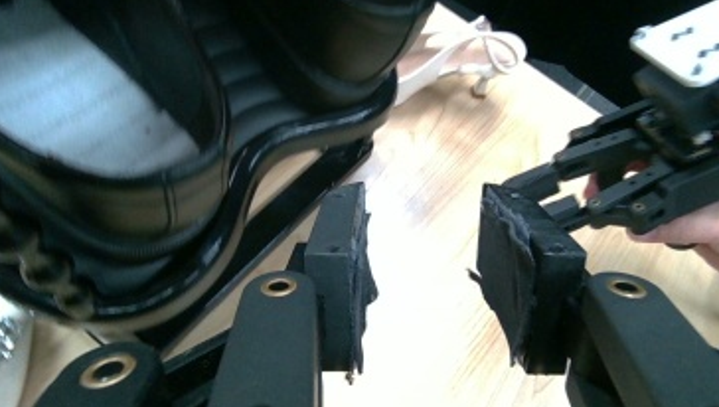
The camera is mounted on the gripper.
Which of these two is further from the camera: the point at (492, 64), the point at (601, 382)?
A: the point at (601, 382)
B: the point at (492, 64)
B: the point at (492, 64)
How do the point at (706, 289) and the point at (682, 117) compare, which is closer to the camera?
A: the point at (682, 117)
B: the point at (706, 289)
A: the point at (682, 117)
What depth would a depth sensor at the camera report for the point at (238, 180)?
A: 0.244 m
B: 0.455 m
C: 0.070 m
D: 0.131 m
A: 0.244 m
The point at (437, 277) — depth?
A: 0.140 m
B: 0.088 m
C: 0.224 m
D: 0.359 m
D: 0.359 m
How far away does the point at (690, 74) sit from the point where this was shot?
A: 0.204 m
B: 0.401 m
A: 0.204 m
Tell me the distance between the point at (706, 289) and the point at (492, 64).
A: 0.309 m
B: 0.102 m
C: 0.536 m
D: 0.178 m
A: 0.309 m
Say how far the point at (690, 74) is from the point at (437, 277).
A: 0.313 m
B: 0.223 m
B: 0.223 m
